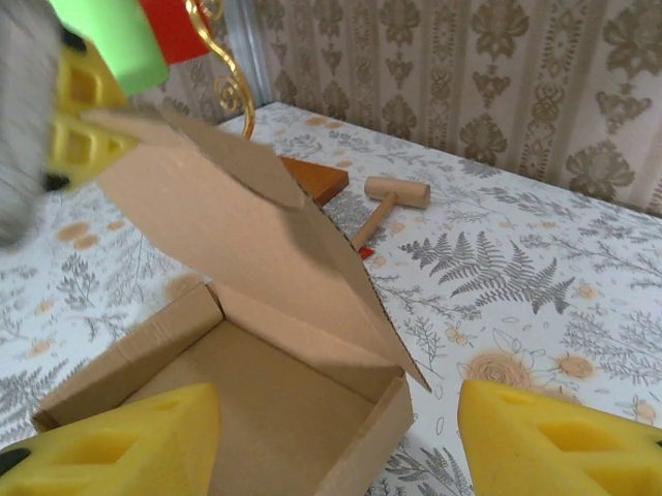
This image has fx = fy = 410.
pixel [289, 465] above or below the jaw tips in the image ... below
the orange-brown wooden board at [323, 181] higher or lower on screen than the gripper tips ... higher
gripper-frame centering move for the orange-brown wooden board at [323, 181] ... left 0.4 inches / down 2.5 inches
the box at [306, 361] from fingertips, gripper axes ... left 0.8 inches / down 5.1 inches / forward 6.4 inches
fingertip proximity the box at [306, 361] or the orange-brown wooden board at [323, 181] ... box
